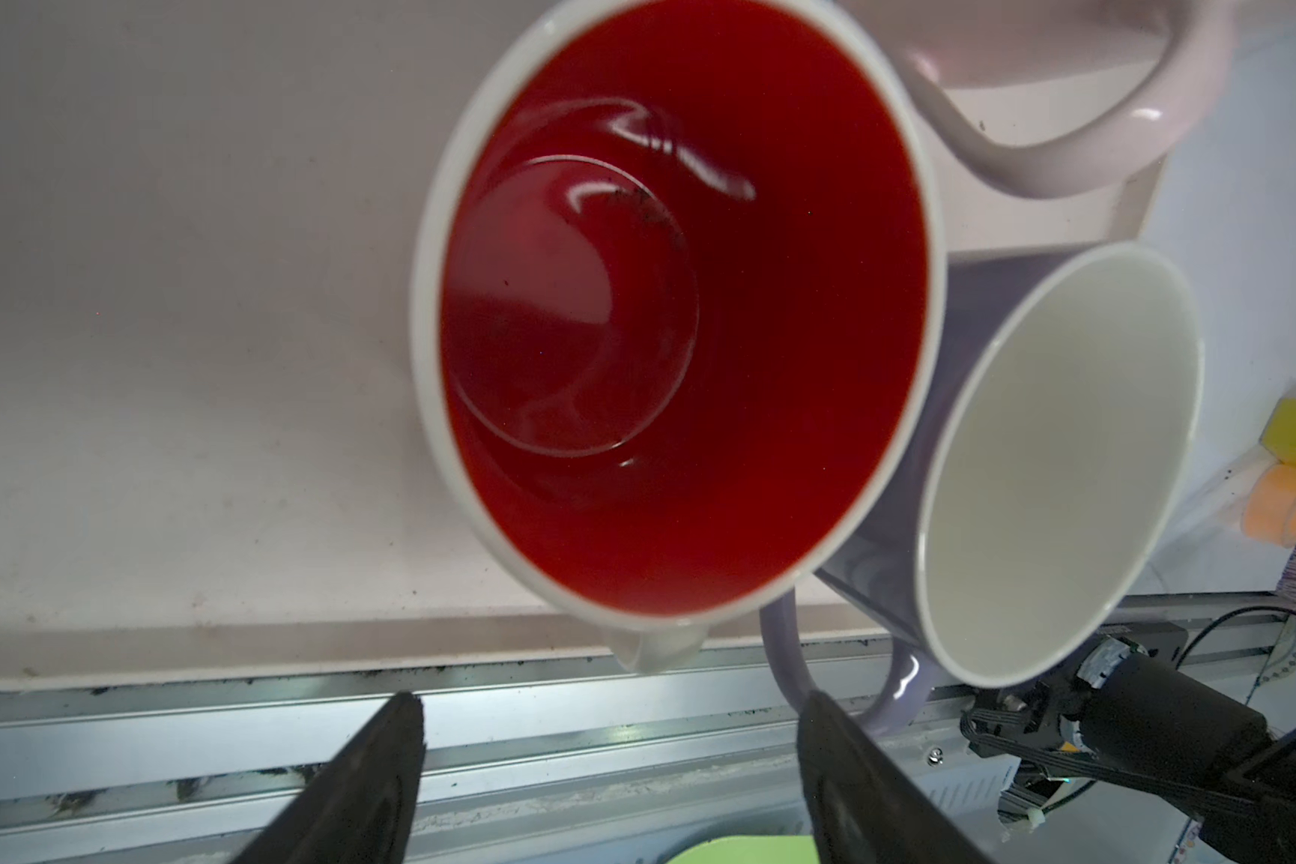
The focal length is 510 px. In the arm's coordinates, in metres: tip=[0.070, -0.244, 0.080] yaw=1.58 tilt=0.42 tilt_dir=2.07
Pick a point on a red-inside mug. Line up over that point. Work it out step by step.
Red-inside mug: pixel (680, 260)
Going straight down, the gripper lands at: (522, 551)
Gap right in the picture ≈ 0.043 m
Gap up in the picture ≈ 0.081 m
Picture right, in the arm's axes = (cos(yaw), sin(yaw)) = (cos(1.58), sin(1.58)) = (-0.009, 1.000)
Picture up, in the arm's axes = (-sin(yaw), cos(yaw)) = (-1.000, -0.009)
Move = gap right * picture right + gap up * picture up = 0.043 * (-0.009, 1.000) + 0.081 * (-1.000, -0.009) = (-0.081, 0.042) m
New position = tip + move = (0.070, -0.244) + (-0.081, 0.042) = (-0.011, -0.202) m
Length of the move = sqrt((-0.081)^2 + 0.042^2) = 0.091 m
Lined up already (within 0.02 m)? 0.091 >= 0.02, so no
